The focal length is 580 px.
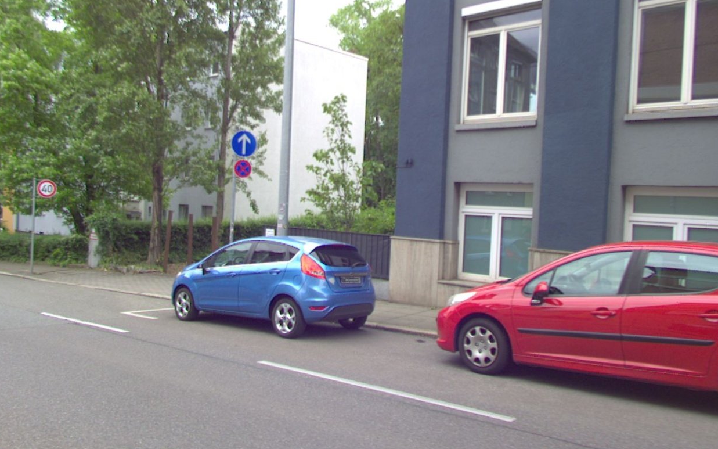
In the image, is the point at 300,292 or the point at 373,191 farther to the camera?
the point at 373,191

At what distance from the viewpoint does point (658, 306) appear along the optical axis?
531cm

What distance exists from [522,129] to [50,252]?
19.3 metres

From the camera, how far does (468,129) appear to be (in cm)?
1093

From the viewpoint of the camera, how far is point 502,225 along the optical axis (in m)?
10.8

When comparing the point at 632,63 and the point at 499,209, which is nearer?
the point at 632,63

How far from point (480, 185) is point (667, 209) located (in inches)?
123

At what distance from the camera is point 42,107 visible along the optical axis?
24180 millimetres

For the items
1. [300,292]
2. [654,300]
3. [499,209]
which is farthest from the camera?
[499,209]

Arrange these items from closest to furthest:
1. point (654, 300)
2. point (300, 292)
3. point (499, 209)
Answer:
1. point (654, 300)
2. point (300, 292)
3. point (499, 209)

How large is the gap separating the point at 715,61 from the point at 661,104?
6.63m

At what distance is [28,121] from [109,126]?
23.0ft

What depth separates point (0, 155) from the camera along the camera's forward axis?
2271cm

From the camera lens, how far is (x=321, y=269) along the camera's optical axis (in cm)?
813

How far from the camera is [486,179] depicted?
10731 mm

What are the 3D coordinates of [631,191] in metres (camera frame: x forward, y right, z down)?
(9.49, 4.33, -0.51)

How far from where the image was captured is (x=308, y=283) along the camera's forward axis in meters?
8.17

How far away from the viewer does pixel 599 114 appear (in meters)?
9.35

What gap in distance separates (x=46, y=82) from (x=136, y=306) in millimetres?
15381

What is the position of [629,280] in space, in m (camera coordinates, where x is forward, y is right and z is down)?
(5.59, 2.52, 0.50)

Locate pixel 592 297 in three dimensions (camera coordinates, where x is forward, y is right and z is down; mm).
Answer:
(5662, 2209, 665)

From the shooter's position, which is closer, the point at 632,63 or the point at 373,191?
the point at 632,63

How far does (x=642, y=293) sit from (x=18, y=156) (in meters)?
24.4
